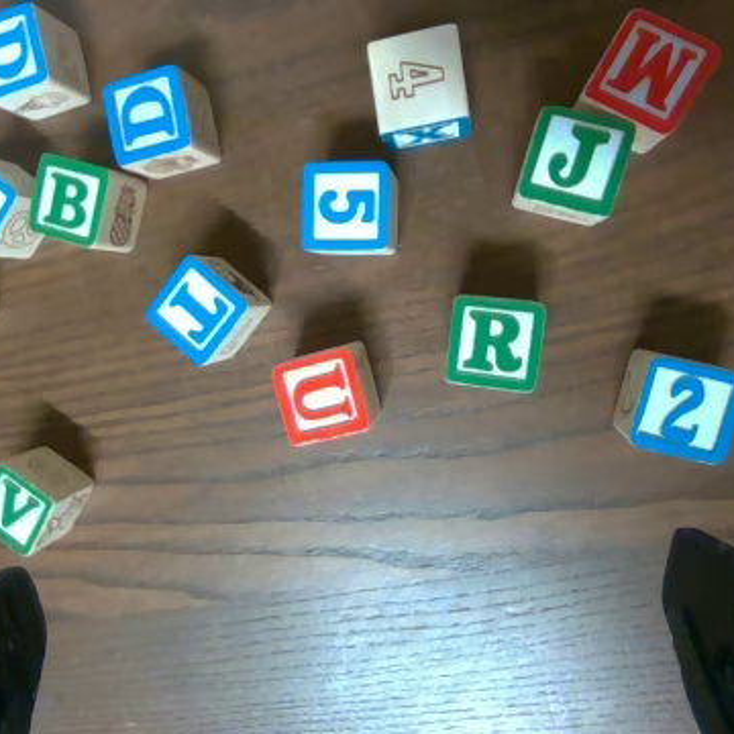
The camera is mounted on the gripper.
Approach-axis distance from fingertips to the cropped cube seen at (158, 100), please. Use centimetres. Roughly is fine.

Approximately 18 cm.

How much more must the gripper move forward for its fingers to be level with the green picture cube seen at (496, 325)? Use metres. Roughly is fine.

I'd say 0.13 m.

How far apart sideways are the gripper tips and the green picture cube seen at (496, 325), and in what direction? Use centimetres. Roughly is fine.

Roughly 5 cm to the right for the green picture cube seen at (496, 325).

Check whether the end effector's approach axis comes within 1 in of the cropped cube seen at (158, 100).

no

